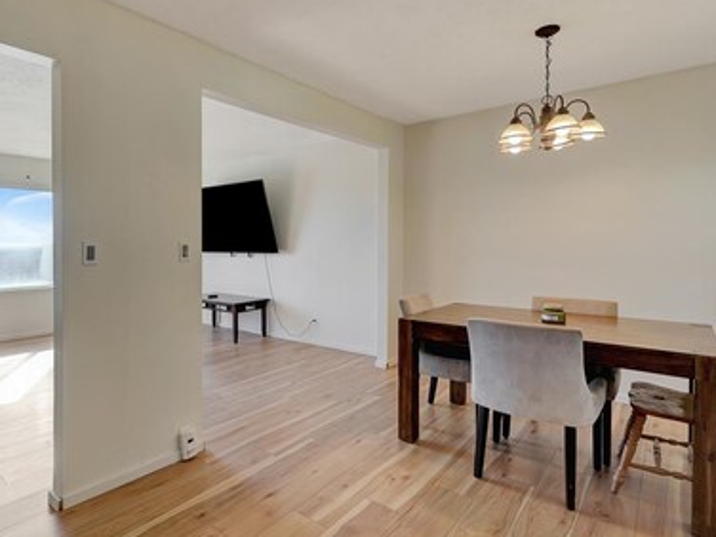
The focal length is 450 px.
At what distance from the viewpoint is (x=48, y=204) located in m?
5.73

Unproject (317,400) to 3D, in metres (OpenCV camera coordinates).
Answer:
(-0.34, 1.01, 3.55)

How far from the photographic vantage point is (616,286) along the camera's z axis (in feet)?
12.1

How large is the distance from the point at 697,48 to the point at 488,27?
4.74ft

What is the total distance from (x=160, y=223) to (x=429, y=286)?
9.48 feet

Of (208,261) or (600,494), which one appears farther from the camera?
(208,261)

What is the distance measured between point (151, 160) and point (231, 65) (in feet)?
2.90

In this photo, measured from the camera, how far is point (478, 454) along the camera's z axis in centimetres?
246

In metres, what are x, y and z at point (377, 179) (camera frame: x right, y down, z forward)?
(0.17, -0.92, 4.57)

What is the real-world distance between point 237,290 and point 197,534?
15.3ft

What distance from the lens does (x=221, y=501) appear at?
216 centimetres

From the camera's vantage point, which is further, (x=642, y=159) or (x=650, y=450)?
(x=642, y=159)

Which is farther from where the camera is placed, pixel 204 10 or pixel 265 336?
pixel 265 336

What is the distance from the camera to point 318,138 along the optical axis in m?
4.97

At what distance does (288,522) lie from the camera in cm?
203

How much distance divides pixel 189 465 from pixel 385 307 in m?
2.49

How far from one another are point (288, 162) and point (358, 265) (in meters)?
1.66

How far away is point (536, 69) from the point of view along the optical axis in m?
3.19

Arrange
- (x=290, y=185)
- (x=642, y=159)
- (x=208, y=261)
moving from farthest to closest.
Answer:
(x=208, y=261) → (x=290, y=185) → (x=642, y=159)

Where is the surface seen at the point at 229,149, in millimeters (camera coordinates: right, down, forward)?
(-1628, -1497, 5389)

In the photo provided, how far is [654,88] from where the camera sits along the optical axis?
11.3ft

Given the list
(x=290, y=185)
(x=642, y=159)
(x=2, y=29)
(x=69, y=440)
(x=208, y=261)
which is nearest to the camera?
(x=2, y=29)

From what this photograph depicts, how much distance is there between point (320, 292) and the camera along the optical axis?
546 cm
